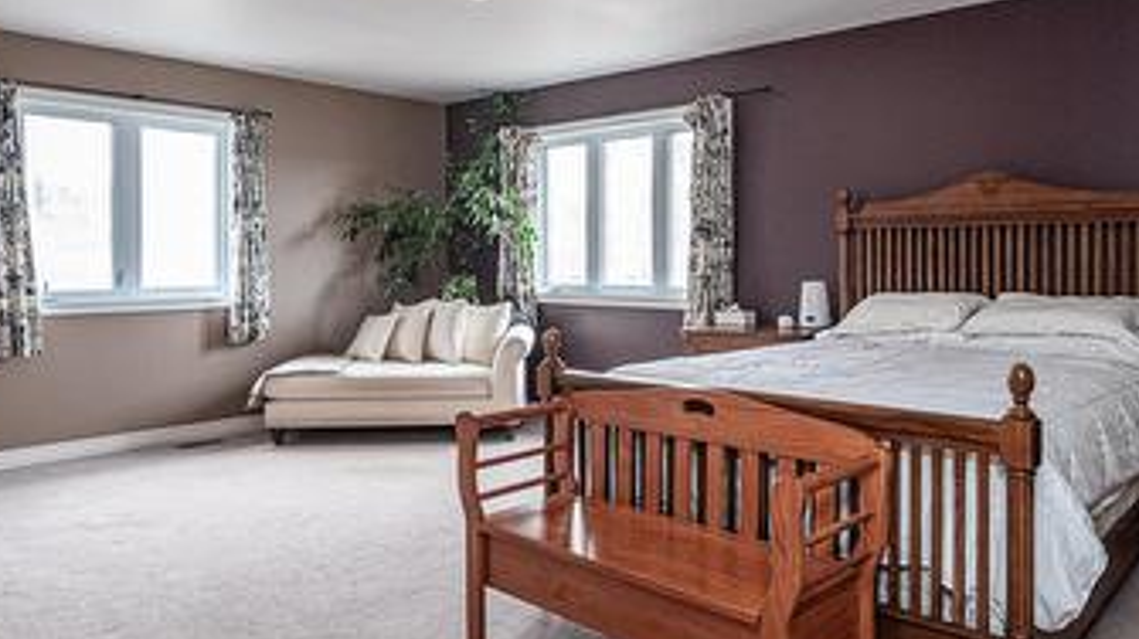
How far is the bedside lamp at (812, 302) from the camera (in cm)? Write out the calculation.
Edge pixels: (814, 279), (814, 330)
Actual size: about 29.0 cm
Size in pixels = 330 - 279 = 51 px
Focal length: about 870 px
Depth = focal length * actual size / size in pixels = 870 * 29.0 / 51 = 494.7 cm
